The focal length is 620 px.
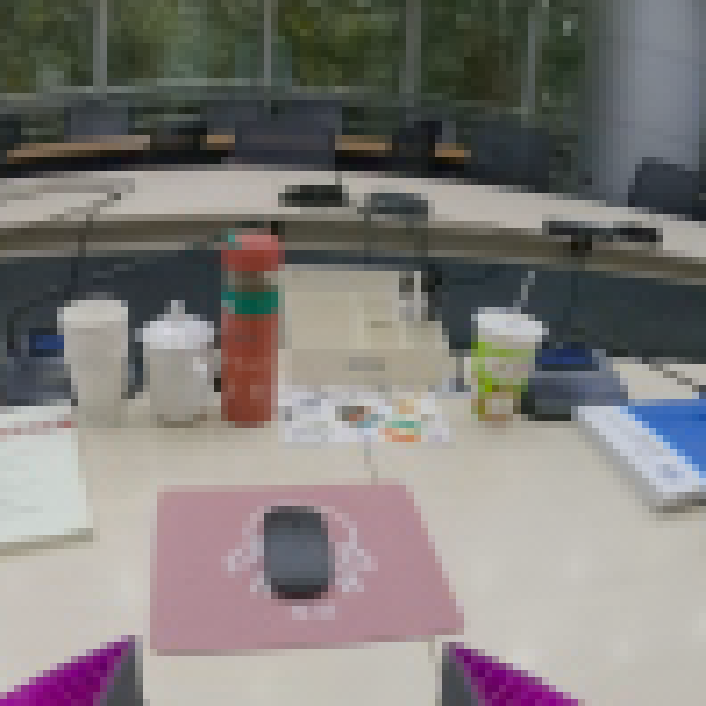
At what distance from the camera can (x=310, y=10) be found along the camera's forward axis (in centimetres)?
480.1

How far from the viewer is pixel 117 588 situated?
477 millimetres

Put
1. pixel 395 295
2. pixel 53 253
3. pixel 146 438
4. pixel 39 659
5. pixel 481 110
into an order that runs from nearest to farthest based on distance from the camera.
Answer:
pixel 39 659
pixel 146 438
pixel 395 295
pixel 53 253
pixel 481 110

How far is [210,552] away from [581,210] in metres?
2.37

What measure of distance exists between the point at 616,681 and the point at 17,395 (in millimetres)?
744

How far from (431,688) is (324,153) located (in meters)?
2.66

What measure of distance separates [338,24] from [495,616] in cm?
539.7

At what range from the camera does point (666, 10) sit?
11.292 ft

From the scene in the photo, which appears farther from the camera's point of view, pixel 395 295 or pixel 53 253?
pixel 53 253

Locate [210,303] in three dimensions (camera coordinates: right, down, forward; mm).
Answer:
(-481, -176, 2088)

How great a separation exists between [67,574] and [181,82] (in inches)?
199.98

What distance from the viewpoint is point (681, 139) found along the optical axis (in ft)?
12.38

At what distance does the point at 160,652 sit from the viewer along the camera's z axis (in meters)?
0.42

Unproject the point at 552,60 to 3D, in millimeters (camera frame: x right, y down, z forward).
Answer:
(2001, -2901, 5435)

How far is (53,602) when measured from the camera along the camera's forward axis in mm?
449

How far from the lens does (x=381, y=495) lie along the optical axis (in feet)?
2.09

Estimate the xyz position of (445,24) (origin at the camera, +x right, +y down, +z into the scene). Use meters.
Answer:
(0.902, -3.020, 5.116)

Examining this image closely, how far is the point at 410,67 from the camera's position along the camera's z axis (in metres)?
5.22

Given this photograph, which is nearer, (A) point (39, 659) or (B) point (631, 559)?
(A) point (39, 659)

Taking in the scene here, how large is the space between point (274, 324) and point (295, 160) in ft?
7.50

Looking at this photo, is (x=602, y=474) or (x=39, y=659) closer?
(x=39, y=659)

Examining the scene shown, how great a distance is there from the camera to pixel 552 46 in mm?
5373

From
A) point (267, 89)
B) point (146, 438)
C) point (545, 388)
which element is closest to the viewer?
point (146, 438)
